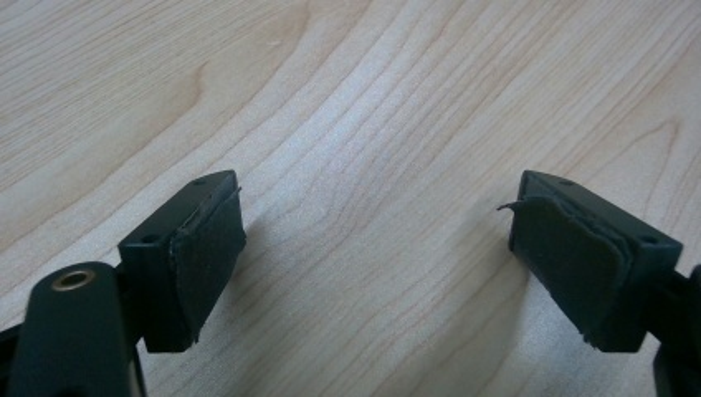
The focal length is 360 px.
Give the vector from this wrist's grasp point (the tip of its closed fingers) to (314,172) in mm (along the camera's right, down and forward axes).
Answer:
(-21, -10, 1)

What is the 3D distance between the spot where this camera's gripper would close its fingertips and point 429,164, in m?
0.020

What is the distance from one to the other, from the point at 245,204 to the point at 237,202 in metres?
0.020

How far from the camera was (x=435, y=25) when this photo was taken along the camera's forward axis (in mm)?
141

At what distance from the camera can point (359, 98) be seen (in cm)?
12.5

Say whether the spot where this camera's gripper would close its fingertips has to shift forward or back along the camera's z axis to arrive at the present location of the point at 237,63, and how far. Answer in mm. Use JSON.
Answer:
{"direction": "forward", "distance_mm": 21}

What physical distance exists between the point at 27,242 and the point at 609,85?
196mm

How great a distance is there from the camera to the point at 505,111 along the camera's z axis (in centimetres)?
12.3

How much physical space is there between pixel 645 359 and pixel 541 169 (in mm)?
57

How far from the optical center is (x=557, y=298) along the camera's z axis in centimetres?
7.5

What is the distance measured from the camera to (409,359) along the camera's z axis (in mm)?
90

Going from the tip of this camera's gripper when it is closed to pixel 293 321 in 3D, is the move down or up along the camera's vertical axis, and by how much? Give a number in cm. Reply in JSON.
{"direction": "down", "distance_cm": 3.0}

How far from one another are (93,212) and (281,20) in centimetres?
9.7

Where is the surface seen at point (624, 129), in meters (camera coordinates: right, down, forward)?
(0.092, -0.023, 0.120)

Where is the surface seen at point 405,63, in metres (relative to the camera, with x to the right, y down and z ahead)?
(0.020, -0.050, 0.132)

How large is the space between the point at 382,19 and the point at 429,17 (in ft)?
0.061

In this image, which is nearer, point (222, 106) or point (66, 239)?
point (66, 239)

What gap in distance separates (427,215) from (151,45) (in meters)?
0.121

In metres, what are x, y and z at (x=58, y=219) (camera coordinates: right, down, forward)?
(-0.087, 0.006, 0.105)

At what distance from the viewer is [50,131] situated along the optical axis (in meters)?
0.119

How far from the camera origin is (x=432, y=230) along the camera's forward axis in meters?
0.104

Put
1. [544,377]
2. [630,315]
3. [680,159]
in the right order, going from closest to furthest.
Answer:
1. [630,315]
2. [544,377]
3. [680,159]

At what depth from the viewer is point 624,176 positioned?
112 mm

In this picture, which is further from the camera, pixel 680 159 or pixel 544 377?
pixel 680 159

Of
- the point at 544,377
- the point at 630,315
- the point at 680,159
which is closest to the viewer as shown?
the point at 630,315

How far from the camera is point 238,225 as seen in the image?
0.318 ft
